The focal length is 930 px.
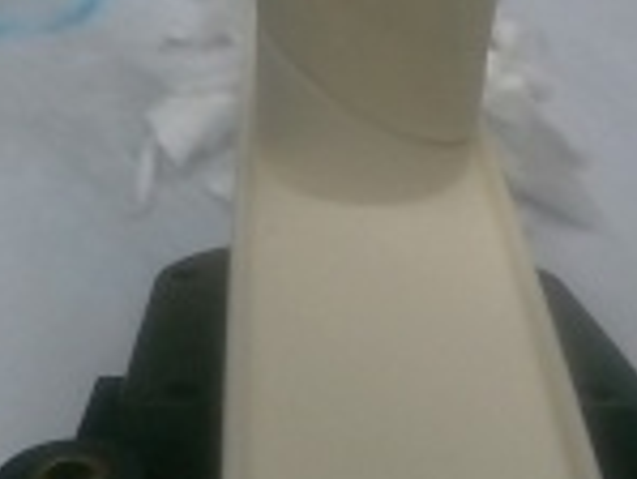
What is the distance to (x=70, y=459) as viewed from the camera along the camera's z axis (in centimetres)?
7.4

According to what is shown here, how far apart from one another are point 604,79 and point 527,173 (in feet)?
0.159

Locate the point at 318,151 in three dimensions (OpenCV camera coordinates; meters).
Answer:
(0.000, -0.010, 0.112)

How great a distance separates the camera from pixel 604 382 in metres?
0.087

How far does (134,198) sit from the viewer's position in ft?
0.740

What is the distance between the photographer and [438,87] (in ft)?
0.364

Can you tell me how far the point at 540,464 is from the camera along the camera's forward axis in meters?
0.076

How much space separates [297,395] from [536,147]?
175 mm

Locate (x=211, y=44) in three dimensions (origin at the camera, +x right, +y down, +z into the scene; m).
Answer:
(-0.031, -0.055, 0.270)

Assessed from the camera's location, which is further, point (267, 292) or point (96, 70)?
point (96, 70)

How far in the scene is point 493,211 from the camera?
0.105m

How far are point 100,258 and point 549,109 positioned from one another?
0.414 ft

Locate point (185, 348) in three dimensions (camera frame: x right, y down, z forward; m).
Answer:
(-0.013, 0.011, 0.091)

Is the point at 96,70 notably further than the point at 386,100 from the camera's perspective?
Yes

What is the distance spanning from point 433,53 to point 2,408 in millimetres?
122

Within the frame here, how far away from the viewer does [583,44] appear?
277 millimetres

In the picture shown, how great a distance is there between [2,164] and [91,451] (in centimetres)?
17.3

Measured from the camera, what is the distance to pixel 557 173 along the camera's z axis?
0.237 m

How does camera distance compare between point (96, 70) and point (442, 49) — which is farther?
point (96, 70)

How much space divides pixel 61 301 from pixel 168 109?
0.069 m

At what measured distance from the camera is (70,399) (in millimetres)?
186
